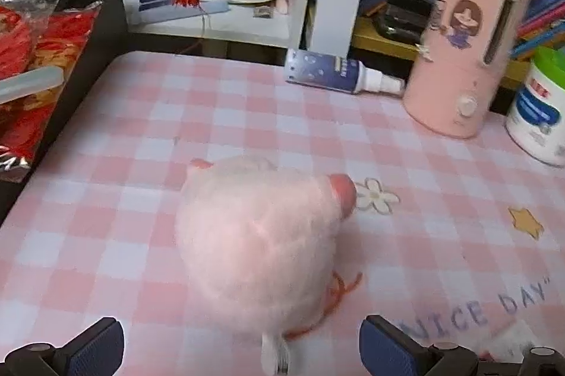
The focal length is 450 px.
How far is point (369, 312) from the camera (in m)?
0.250
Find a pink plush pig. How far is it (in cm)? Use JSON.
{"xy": [265, 240], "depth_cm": 18.4}
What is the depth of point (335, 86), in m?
0.420
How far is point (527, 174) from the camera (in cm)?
37.8
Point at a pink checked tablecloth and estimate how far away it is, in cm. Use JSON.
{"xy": [134, 139], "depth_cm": 34.1}
